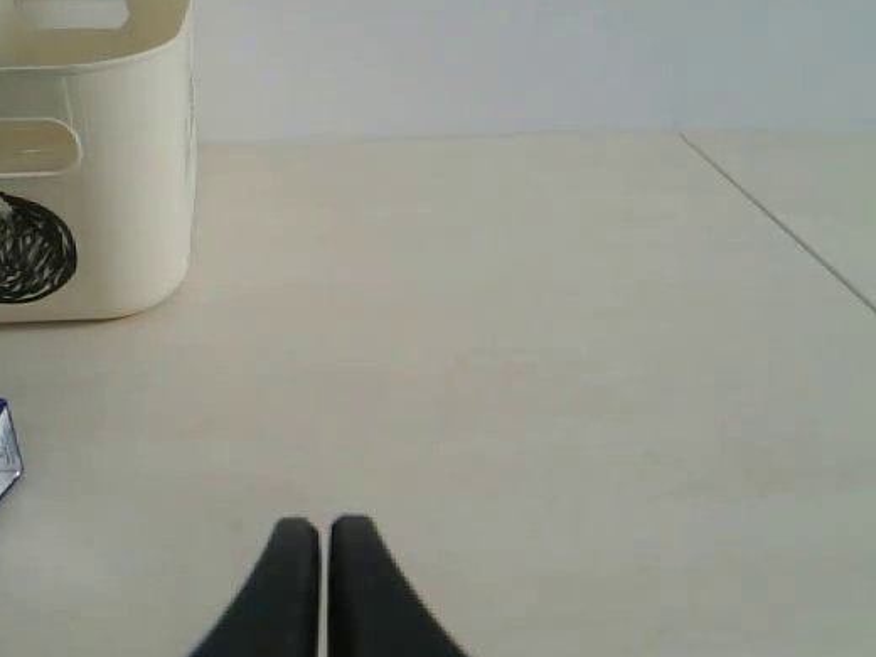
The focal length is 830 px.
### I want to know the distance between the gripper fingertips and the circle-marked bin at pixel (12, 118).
Close to 32.8 cm.

